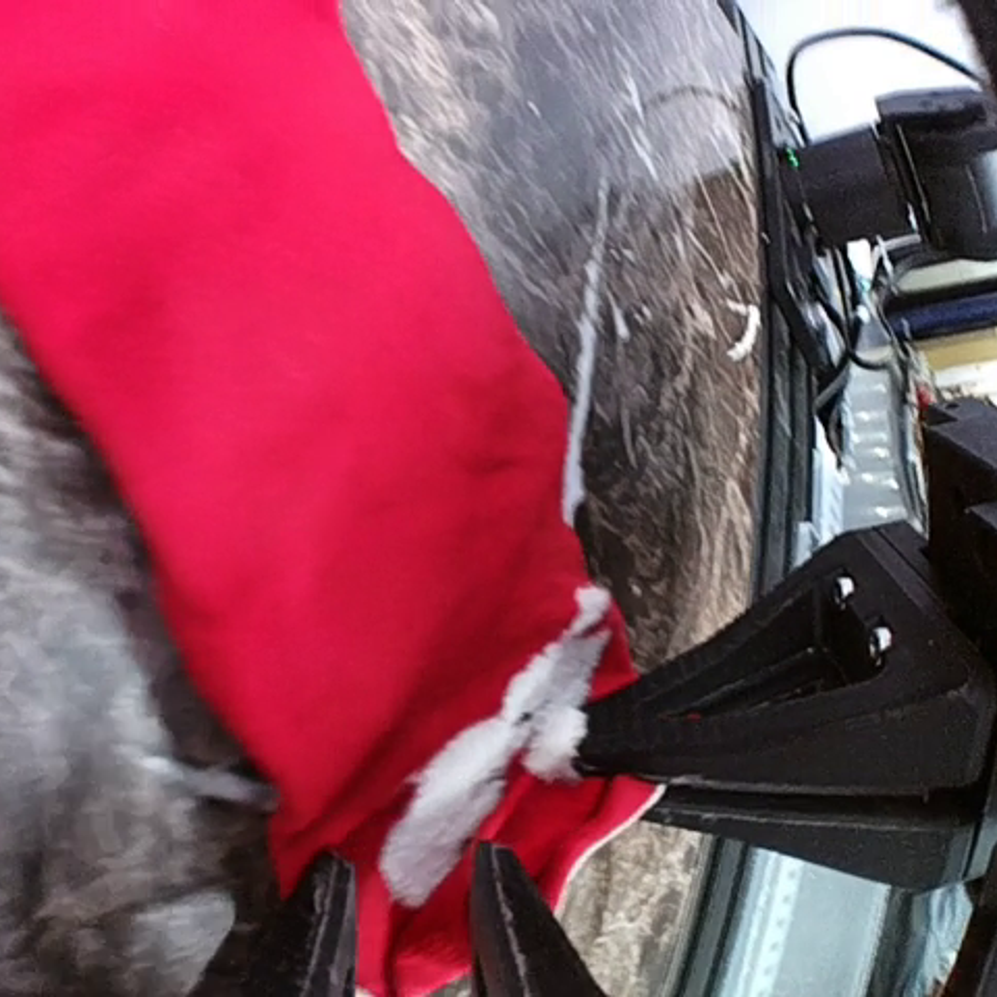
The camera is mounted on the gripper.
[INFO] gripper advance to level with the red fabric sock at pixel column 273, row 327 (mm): 33
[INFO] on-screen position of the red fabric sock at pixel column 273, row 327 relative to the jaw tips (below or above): above
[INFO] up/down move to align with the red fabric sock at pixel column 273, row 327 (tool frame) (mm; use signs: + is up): 68
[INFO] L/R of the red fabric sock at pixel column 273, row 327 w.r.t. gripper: left
